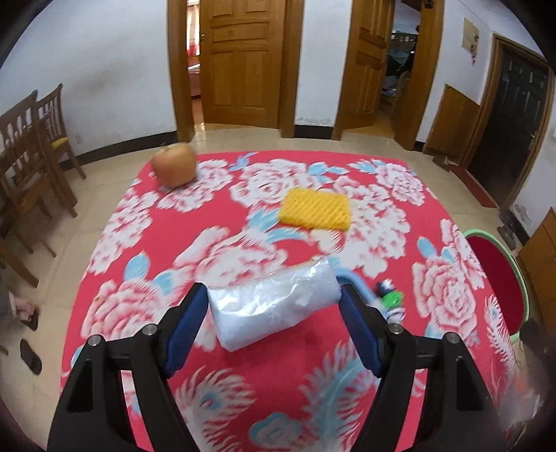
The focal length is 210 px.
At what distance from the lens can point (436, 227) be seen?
0.27 m

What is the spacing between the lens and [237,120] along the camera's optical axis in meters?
1.83

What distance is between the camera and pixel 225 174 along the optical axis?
1.039 feet

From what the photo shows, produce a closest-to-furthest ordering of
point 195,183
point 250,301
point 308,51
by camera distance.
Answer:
point 250,301 < point 195,183 < point 308,51

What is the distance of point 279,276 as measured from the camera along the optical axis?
120 millimetres

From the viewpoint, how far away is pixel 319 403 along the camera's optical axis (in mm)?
122

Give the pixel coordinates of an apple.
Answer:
[175,165]

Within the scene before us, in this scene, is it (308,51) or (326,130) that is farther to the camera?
(326,130)

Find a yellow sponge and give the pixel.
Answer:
(316, 208)

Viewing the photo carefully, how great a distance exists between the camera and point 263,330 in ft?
0.35

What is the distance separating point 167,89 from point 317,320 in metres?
1.78

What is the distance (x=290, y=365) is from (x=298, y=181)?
247 millimetres

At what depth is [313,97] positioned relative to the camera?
1.45m

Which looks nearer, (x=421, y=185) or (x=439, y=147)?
(x=421, y=185)

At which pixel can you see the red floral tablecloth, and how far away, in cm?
(278, 382), 13.4 cm

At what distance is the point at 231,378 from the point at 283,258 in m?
0.13

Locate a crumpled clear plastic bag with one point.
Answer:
(274, 302)

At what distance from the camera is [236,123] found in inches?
73.17

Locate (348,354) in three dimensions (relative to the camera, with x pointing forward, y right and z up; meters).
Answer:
(0.151, 0.061, -0.104)

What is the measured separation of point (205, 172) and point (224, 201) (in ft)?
0.28

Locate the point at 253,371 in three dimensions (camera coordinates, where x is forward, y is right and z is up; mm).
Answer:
(140, -17, -110)
